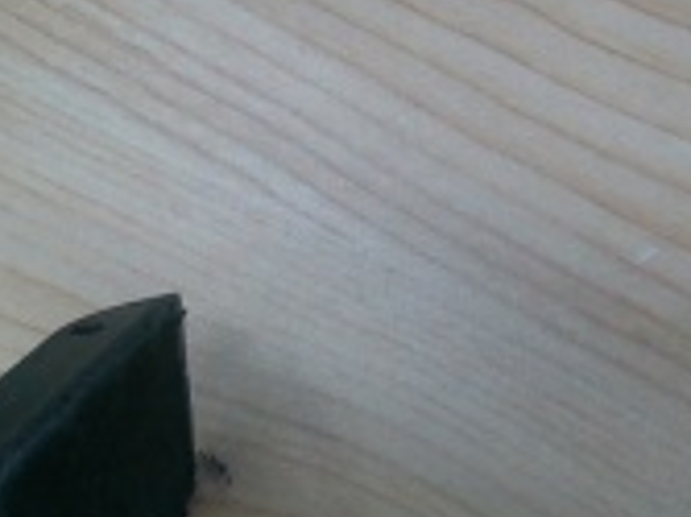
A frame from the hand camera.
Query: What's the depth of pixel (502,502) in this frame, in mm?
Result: 98 millimetres
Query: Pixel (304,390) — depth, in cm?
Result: 10.8 centimetres
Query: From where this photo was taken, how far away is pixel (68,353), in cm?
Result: 7.9 centimetres
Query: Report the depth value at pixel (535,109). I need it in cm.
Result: 12.5 centimetres
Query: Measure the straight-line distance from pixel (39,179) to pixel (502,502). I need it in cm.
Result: 7.6 centimetres
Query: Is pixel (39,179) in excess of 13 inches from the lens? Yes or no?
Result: no
